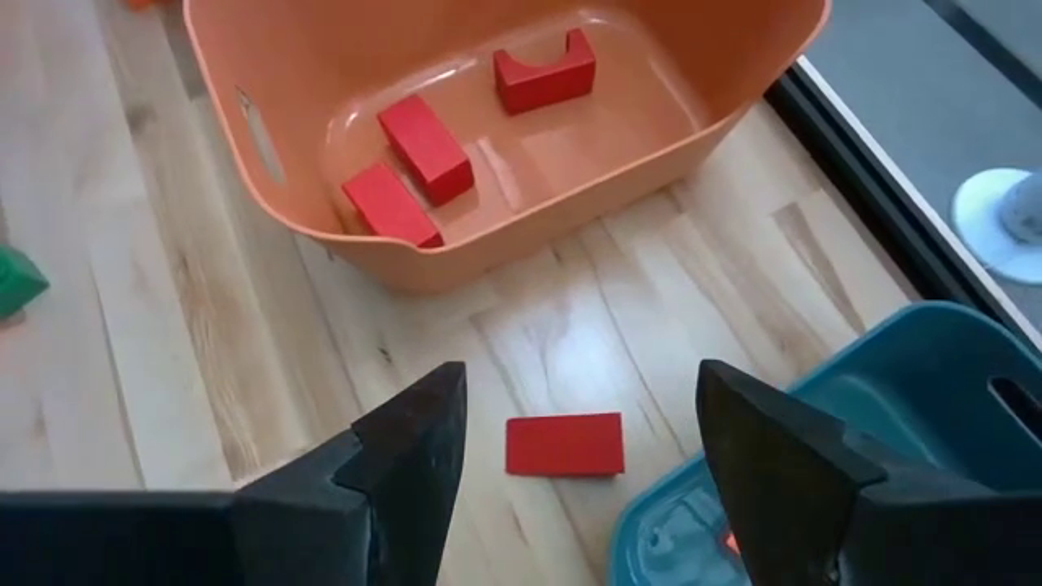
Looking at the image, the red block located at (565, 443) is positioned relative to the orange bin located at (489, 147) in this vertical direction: down.
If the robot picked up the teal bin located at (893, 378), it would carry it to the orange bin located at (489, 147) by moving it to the left in the frame.
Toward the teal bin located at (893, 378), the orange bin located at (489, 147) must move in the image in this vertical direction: down.
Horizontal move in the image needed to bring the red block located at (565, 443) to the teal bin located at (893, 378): right.
